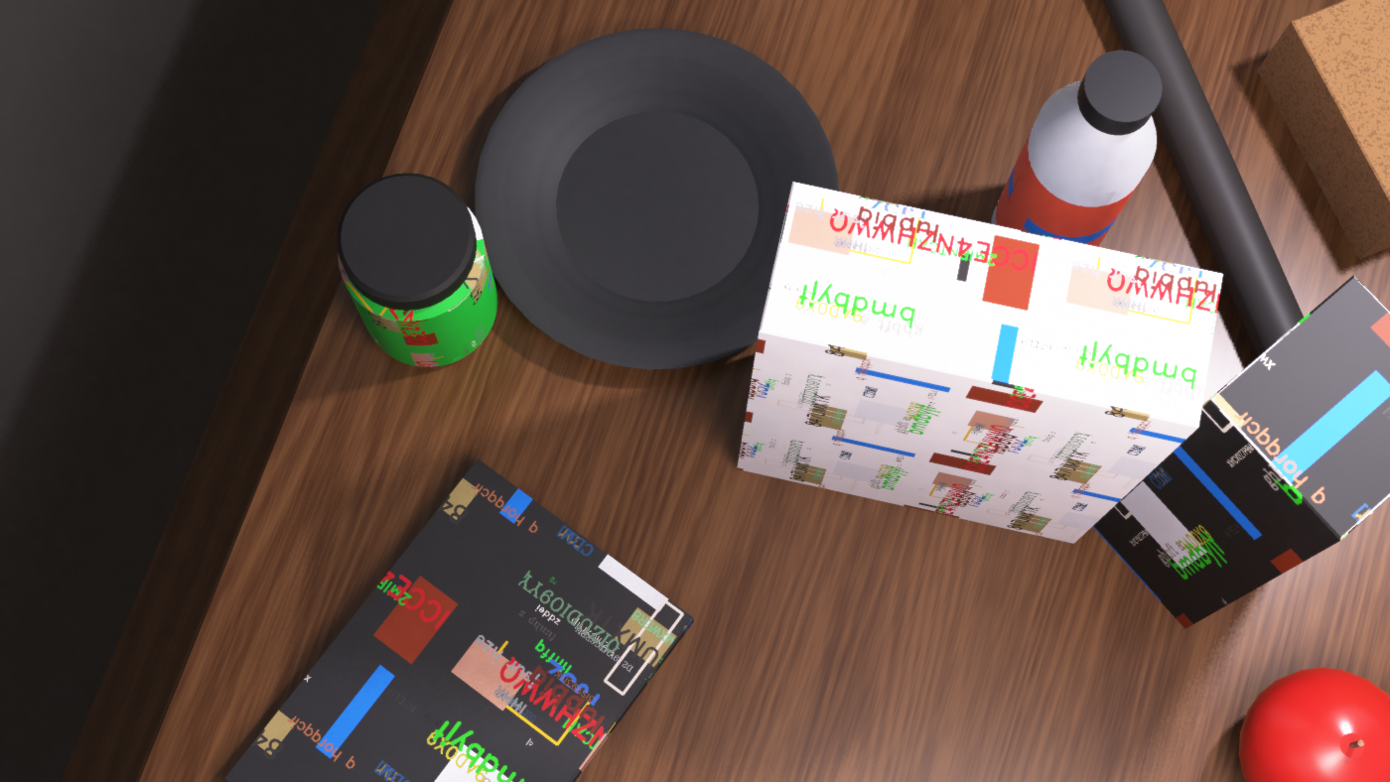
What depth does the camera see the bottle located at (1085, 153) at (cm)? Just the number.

76.9

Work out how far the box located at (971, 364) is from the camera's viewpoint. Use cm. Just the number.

66.2

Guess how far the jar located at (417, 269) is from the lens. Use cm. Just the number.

78.9

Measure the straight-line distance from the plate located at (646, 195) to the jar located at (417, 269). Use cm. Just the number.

14.6

